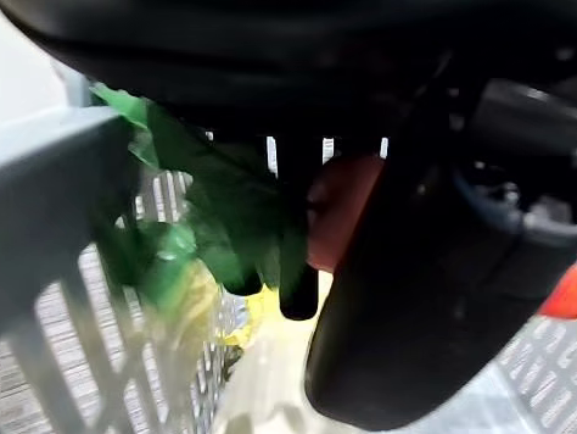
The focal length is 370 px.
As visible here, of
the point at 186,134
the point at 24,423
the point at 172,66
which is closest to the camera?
the point at 172,66

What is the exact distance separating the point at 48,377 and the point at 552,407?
272 mm

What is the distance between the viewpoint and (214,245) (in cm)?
12.3

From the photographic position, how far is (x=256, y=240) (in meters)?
0.111

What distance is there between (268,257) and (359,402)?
0.050m

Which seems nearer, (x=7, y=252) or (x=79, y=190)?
(x=7, y=252)

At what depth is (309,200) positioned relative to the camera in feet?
0.326

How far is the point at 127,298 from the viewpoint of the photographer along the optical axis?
0.122 meters

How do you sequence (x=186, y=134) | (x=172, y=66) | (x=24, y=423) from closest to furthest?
(x=172, y=66)
(x=24, y=423)
(x=186, y=134)

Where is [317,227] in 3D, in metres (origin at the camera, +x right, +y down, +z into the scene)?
(0.008, 0.003, 0.098)

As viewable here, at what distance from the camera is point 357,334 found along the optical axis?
0.070 m

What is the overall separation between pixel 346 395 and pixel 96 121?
0.093 metres

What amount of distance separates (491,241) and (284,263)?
0.065m

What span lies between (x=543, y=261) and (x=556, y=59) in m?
0.027

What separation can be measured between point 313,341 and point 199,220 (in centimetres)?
5.5

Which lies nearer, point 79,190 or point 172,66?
point 172,66

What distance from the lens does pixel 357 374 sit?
75 millimetres

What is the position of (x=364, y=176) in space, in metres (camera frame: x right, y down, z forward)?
(0.020, -0.010, 0.093)

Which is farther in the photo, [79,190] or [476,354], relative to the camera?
[79,190]

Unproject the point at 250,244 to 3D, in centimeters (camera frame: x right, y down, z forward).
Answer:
(-1.1, 0.8, 11.3)

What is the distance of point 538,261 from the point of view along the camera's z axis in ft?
0.161

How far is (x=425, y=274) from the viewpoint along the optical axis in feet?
0.188

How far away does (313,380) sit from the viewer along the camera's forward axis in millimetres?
86
